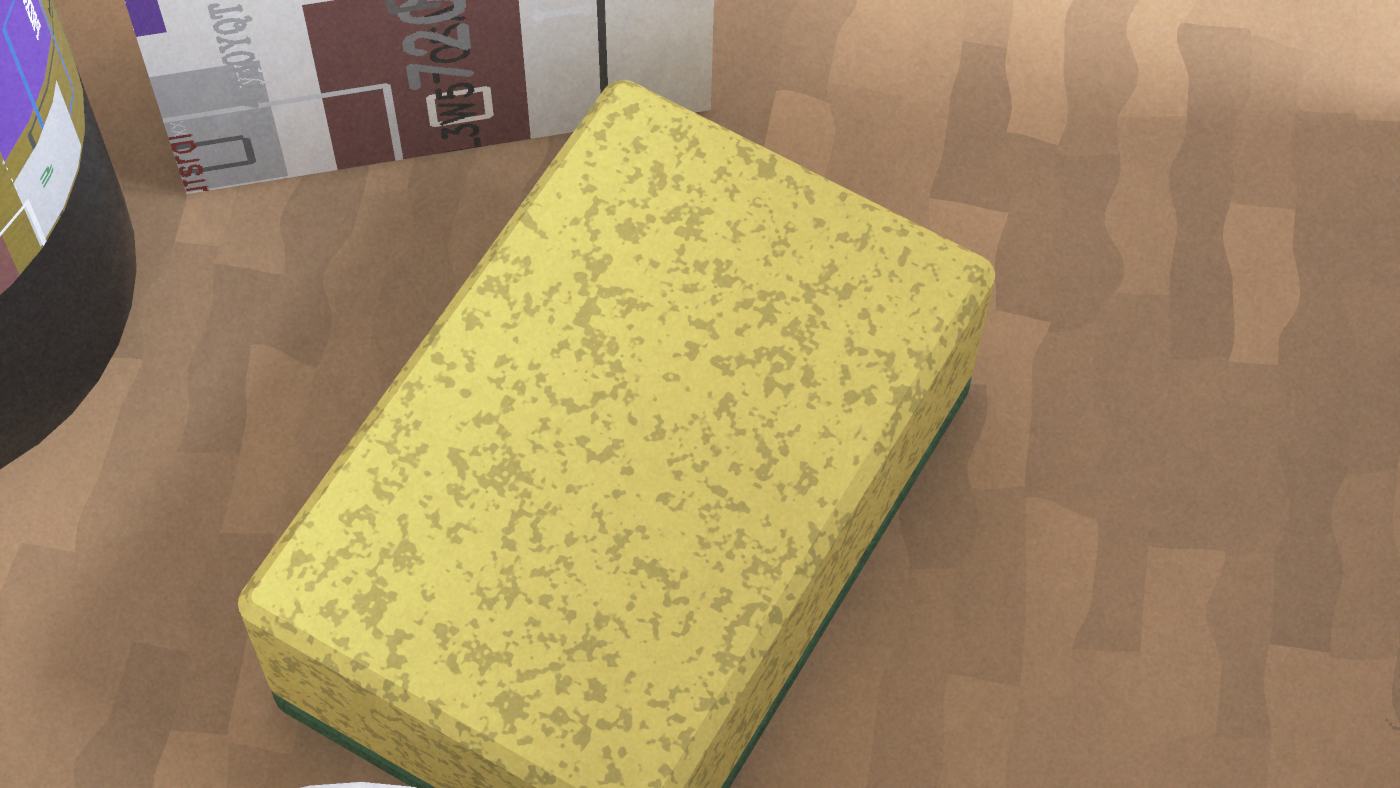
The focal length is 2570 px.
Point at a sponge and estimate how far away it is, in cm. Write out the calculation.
Location: (622, 469)
Edges: (414, 352), (837, 608)
Apparent span = √((837 - 414)² + (608 - 352)²) = 494 px
Physical span ≈ 7.0 cm
Distance = focal length × physical span / apparent span = 2570 × 7.0 / 494 = 36.4 cm
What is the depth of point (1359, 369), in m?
0.392
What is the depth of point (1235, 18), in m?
0.421
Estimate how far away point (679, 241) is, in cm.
35.7
